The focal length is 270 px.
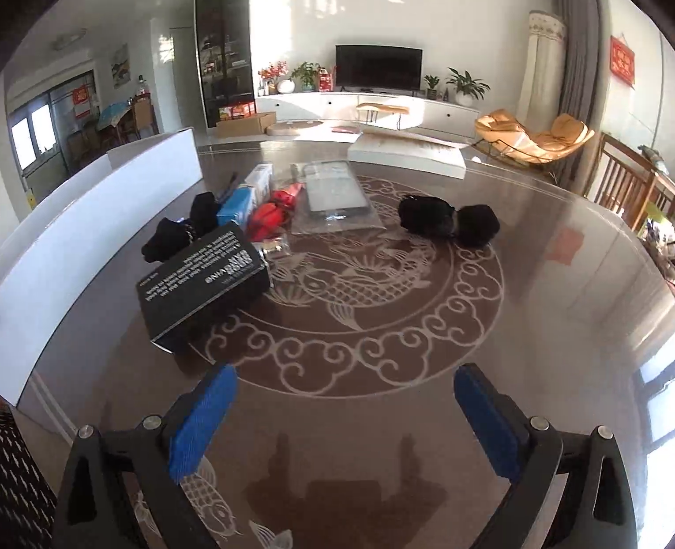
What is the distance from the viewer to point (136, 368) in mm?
170

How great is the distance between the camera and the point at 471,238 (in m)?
0.26

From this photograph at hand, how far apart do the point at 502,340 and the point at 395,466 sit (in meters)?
0.13

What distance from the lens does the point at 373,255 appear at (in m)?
0.26

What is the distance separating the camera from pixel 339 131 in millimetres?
2462

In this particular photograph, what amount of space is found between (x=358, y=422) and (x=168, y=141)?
451 mm

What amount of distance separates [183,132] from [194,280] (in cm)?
33.6

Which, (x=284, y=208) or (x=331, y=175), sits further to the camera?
(x=331, y=175)

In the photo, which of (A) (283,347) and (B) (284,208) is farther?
(B) (284,208)

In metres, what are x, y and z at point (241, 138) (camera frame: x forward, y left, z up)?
(2.546, 1.030, 1.469)

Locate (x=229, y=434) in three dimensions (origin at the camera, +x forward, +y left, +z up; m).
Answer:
(0.141, 0.070, -0.100)

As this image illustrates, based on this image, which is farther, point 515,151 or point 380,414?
point 515,151

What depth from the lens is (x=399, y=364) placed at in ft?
0.58

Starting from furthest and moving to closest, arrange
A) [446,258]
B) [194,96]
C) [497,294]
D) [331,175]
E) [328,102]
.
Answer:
1. [194,96]
2. [328,102]
3. [331,175]
4. [446,258]
5. [497,294]

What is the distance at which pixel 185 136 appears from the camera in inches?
14.37

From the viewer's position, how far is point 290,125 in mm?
2587

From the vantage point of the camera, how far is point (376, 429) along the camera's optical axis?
145 millimetres

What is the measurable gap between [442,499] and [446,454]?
0.03m

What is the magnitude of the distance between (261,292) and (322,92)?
116.07 inches

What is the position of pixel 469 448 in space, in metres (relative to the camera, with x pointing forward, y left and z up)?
(0.130, -0.082, -0.108)

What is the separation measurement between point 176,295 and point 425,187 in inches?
13.97

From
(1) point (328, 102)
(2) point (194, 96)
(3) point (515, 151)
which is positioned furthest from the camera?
(2) point (194, 96)

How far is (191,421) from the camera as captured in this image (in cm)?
6.9
